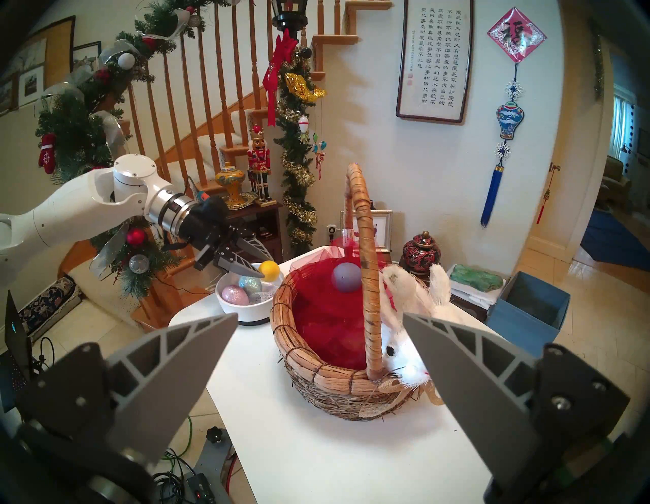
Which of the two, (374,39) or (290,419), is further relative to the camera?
(374,39)

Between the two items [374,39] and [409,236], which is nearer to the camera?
[374,39]

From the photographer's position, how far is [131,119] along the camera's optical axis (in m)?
0.995

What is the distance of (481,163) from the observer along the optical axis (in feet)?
3.956

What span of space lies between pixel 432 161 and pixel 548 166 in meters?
0.591

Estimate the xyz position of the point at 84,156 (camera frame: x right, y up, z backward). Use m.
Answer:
(-0.770, 0.304, -0.657)

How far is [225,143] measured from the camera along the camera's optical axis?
1.365m

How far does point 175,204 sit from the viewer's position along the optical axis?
411 millimetres

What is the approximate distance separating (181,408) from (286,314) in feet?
0.742

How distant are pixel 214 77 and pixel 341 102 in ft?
2.302

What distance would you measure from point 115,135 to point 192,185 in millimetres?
674

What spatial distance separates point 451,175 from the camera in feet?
4.325

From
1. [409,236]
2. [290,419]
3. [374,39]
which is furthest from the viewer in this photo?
[409,236]

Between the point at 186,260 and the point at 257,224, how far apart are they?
47.6 cm

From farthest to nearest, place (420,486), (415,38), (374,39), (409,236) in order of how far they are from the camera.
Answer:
(409,236) → (374,39) → (415,38) → (420,486)

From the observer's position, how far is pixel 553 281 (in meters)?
1.722

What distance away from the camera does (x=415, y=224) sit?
5.087 feet

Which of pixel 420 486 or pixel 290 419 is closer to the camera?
pixel 420 486

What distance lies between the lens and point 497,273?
4.446 ft

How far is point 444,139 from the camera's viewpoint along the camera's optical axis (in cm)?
126.1

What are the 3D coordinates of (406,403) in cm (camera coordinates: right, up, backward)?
(11.8, -21.0, -31.5)

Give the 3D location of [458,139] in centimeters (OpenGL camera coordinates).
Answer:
(73.3, 58.6, -122.4)

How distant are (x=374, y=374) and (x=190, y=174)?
1.444m
